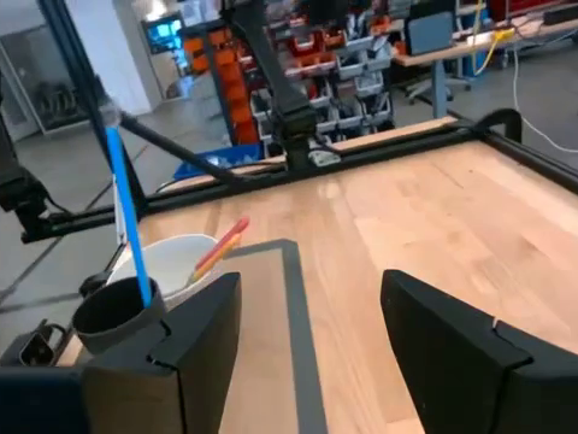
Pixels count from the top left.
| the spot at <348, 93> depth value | 90 inches |
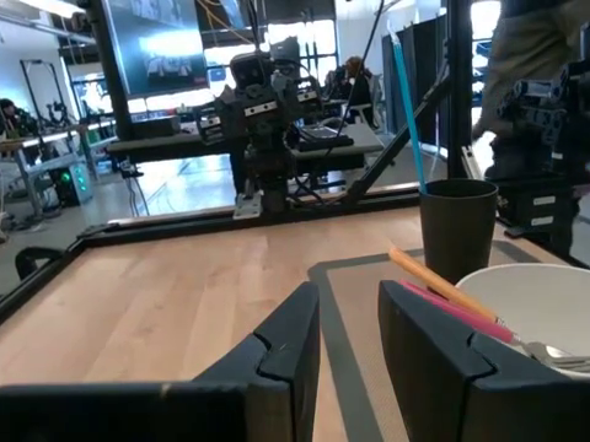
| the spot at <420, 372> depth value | 3 inches |
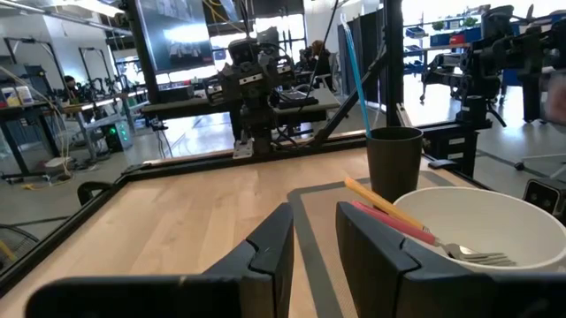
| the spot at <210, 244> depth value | 17 inches |
